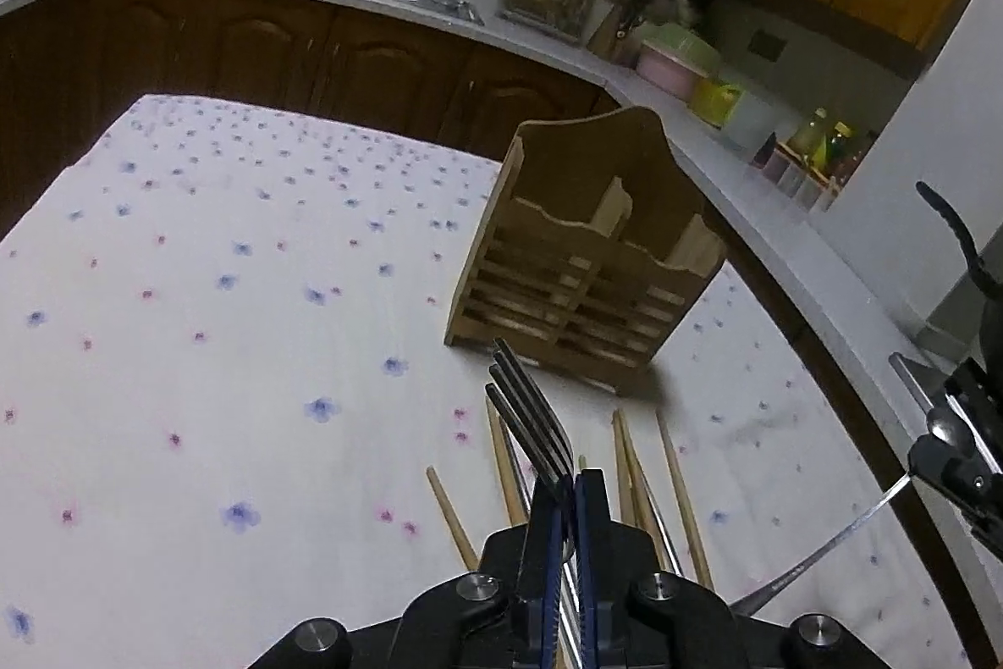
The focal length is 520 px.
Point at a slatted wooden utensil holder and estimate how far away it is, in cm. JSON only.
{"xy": [589, 257], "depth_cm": 30.8}
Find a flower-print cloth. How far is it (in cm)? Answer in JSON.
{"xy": [180, 413], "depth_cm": 21.4}
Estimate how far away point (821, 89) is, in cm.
124.0
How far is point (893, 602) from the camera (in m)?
0.341
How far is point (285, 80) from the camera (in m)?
1.002
